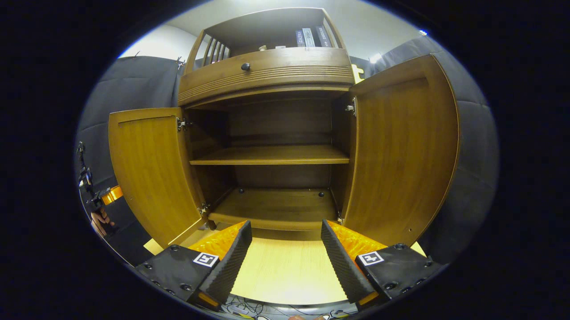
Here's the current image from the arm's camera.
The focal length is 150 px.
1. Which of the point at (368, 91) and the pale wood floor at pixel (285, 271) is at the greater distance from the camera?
pale wood floor at pixel (285, 271)
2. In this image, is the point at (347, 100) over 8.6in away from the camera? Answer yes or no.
yes
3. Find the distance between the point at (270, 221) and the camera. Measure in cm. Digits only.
49.1
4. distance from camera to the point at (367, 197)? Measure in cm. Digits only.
26.4
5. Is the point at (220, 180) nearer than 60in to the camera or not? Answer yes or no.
yes
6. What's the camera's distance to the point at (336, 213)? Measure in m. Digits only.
0.503
